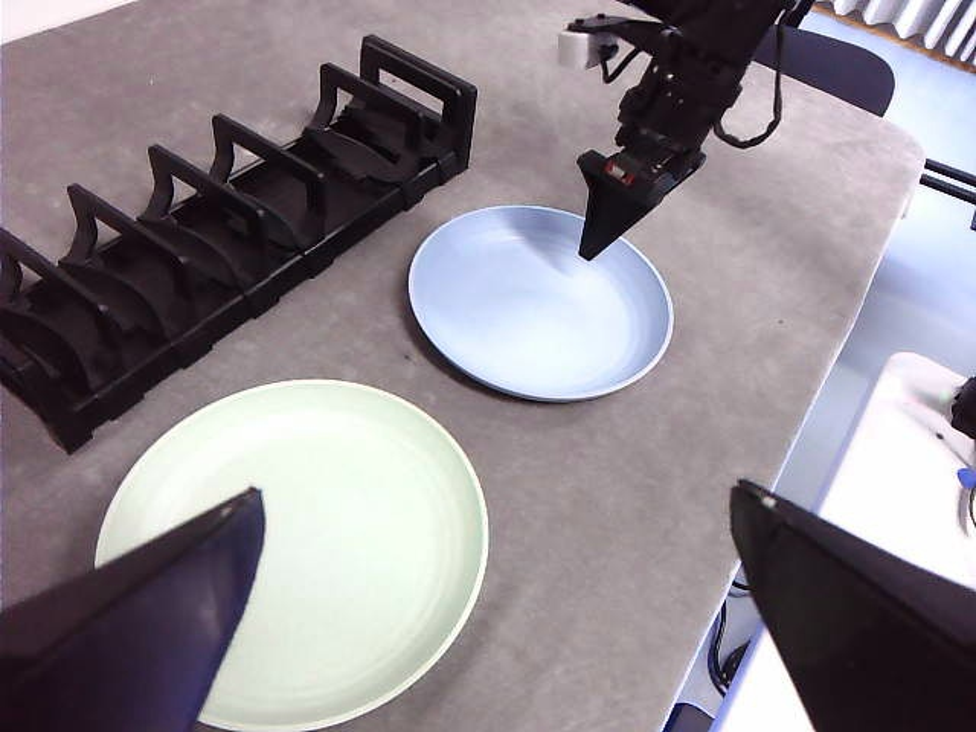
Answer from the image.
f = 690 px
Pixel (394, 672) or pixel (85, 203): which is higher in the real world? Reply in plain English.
Pixel (85, 203) is higher.

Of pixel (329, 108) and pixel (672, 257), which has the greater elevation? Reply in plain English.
It's pixel (329, 108).

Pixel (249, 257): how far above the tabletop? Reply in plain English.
Its height is 4 cm.

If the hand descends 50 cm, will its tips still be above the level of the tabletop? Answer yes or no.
No

